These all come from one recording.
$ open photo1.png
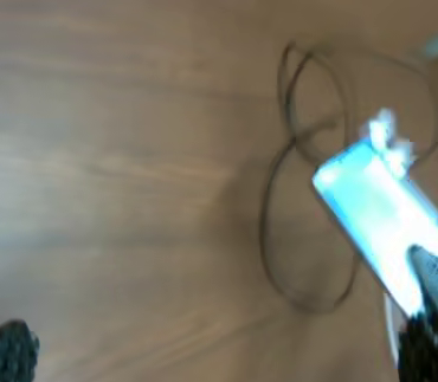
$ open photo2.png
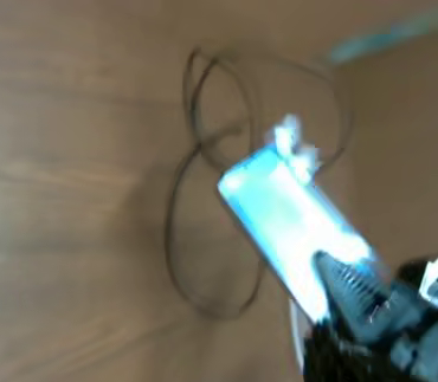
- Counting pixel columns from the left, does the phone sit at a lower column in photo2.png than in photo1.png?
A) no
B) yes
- B
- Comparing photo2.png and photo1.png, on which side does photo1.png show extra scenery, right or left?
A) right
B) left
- B
